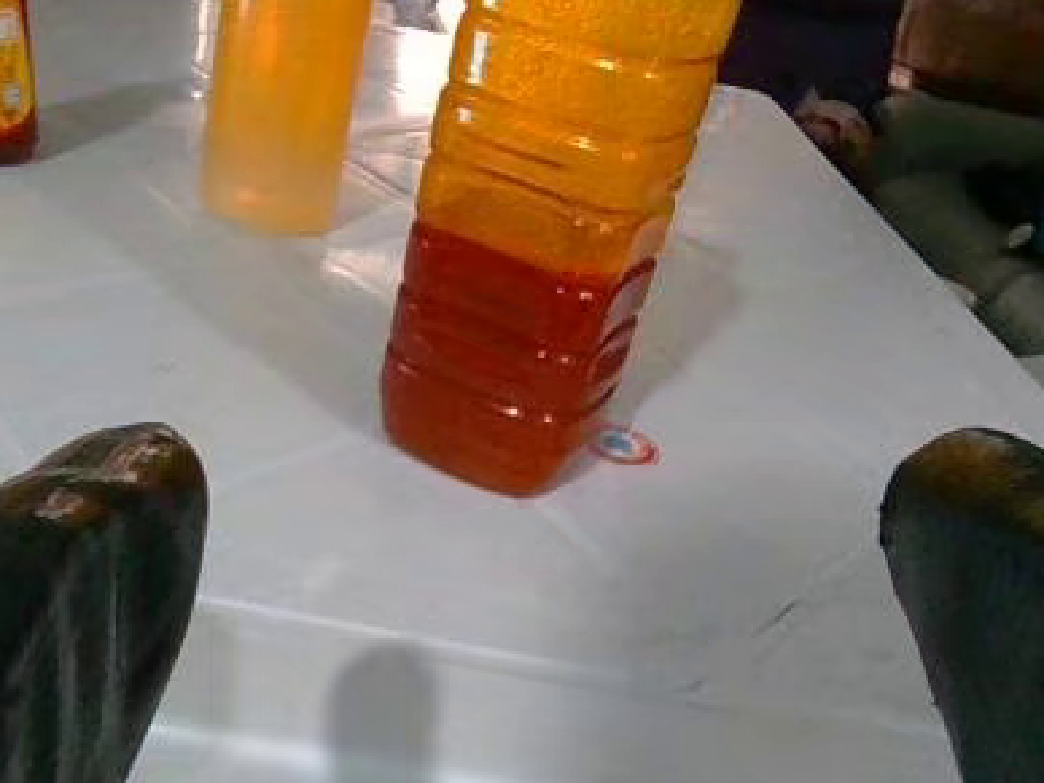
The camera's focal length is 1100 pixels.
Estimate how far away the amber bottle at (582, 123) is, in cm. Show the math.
True size ≈ 6.0 cm
Edge pixels: (438, 91), (693, 148)
Apparent size = sqrt((693 - 438)^2 + (148 - 91)^2) = 261 px
Distance from the camera = focal length * true size / apparent size = 1100 * 6.0 / 261 = 25.3 cm
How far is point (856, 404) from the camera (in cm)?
37.3
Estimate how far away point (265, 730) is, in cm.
19.3
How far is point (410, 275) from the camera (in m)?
0.270
